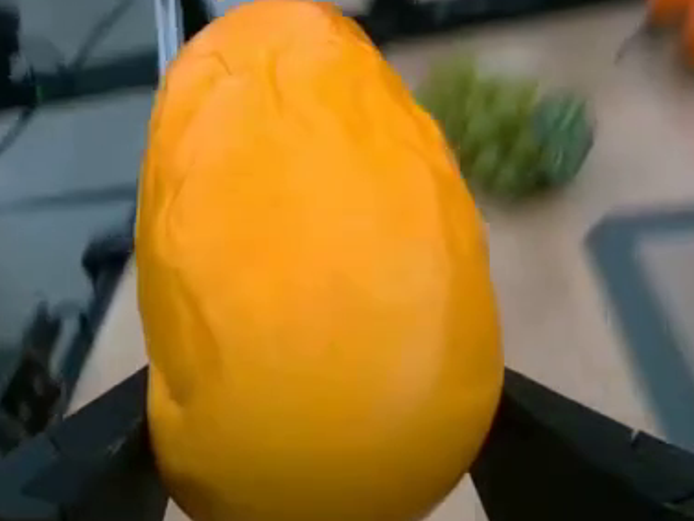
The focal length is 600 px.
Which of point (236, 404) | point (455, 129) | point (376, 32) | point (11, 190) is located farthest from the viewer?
point (11, 190)

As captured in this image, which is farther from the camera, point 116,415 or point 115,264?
point 115,264

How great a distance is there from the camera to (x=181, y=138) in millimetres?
82

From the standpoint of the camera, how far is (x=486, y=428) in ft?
0.285

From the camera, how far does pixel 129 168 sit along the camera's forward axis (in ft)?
7.179

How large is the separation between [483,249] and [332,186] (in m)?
0.026

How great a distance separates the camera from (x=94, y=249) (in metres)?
0.418

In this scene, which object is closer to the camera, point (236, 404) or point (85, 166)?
point (236, 404)

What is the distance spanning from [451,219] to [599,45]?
1.685 ft

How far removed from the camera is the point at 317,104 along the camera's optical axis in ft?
0.267

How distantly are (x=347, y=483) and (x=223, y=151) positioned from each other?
4.5 cm

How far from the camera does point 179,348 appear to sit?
0.243 ft

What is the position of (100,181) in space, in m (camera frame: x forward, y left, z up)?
(2.158, 0.939, 0.303)

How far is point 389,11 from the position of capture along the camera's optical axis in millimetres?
580

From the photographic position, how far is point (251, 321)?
0.239 feet

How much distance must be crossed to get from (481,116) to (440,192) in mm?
331

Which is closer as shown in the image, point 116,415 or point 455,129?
point 116,415

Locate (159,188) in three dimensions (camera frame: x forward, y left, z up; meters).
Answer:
(0.080, 0.026, 0.010)

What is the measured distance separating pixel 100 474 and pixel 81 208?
219.7 centimetres

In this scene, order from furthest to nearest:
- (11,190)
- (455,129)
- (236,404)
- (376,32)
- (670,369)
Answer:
(11,190) > (376,32) > (455,129) > (670,369) > (236,404)

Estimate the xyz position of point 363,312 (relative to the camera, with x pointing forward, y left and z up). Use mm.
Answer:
(74, -2, -6)

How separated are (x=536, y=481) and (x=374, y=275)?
0.116ft

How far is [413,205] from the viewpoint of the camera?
8.0 cm
